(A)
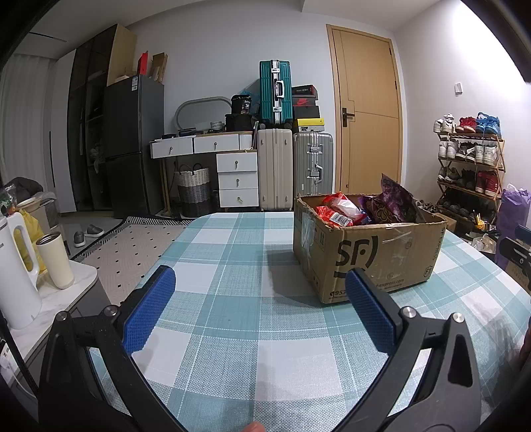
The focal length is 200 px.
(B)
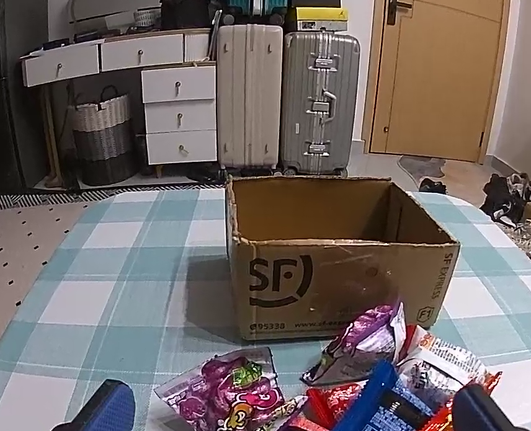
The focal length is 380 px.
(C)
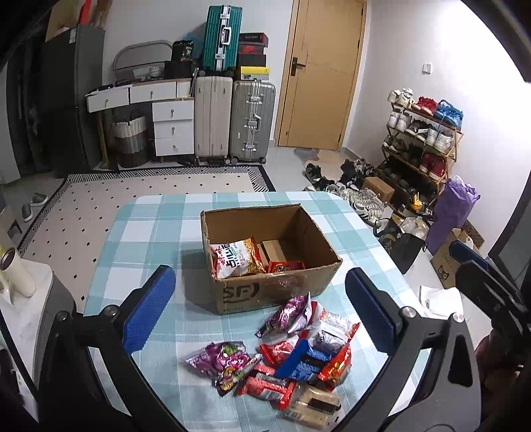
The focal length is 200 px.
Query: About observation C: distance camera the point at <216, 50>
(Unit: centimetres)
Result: Close to 149 cm.
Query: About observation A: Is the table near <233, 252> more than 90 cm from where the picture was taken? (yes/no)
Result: no
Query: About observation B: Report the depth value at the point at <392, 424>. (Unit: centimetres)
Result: Close to 25 cm.
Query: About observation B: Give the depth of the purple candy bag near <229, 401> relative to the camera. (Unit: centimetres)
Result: I'd estimate 27 cm.
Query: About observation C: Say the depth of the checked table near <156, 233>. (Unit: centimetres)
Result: Roughly 51 cm.
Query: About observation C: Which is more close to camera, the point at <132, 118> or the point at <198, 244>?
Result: Looks like the point at <198, 244>.
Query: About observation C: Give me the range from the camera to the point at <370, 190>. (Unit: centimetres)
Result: Approximately 182 cm.
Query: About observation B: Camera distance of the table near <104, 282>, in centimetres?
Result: 50 cm.
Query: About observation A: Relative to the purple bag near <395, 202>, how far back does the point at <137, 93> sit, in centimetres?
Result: It's 121 cm farther away.
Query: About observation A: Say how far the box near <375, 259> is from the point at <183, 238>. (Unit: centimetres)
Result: Approximately 41 cm.
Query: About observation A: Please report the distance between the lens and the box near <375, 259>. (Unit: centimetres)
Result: 23 cm, roughly.
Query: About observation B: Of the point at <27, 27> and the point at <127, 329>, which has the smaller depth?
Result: The point at <127, 329>, it seems.
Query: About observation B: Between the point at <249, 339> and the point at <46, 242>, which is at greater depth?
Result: That's the point at <46, 242>.
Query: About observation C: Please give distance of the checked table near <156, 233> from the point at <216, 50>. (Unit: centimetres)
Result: Roughly 186 cm.
